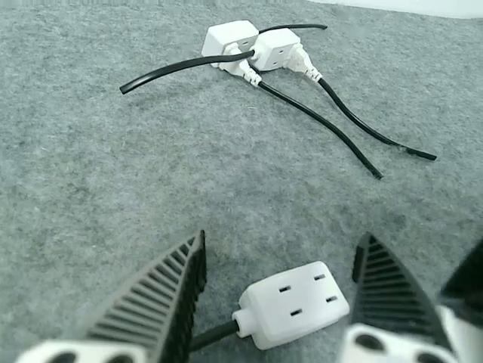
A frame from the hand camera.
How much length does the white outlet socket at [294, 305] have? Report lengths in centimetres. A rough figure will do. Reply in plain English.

6 cm, roughly.

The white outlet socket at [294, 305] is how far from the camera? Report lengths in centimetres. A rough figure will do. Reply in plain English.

It's about 17 cm away.

